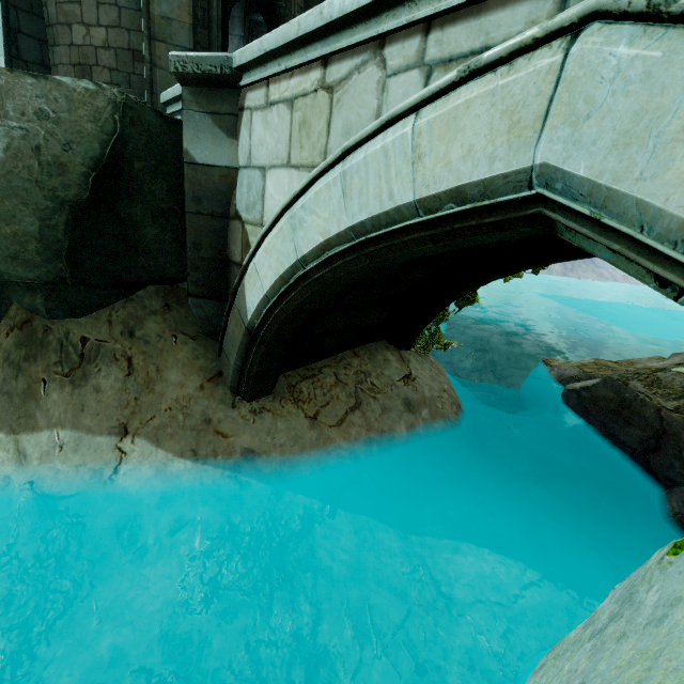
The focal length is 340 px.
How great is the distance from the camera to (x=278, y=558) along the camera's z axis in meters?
4.36

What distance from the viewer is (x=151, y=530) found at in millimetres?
4273

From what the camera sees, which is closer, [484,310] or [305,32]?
[305,32]

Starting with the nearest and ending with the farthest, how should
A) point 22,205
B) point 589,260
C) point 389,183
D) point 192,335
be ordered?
point 389,183 → point 22,205 → point 192,335 → point 589,260

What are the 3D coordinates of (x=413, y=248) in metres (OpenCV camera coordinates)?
(0.53, -0.70, 2.57)

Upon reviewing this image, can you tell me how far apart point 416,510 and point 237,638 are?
9.41ft

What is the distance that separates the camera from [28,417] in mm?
4625

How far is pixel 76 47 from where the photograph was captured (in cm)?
670

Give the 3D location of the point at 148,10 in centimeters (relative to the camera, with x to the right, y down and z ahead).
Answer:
(-337, -577, 595)

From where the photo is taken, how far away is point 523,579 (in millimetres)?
4484

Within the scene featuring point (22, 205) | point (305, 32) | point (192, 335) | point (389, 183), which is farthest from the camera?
point (192, 335)

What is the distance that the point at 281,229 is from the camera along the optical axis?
3609mm

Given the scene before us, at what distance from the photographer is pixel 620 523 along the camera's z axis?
217 inches

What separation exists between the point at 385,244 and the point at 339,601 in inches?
167

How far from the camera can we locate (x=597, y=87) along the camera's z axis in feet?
4.81

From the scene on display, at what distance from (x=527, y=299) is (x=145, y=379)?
34.7m

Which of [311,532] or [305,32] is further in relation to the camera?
[311,532]

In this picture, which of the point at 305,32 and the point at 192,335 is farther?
the point at 192,335

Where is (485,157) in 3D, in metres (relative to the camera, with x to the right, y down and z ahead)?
(0.79, -1.01, 1.87)

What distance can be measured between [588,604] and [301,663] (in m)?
3.55

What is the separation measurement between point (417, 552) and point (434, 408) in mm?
2663

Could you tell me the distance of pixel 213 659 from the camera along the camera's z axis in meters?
3.52

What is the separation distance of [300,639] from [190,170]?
5.96 metres
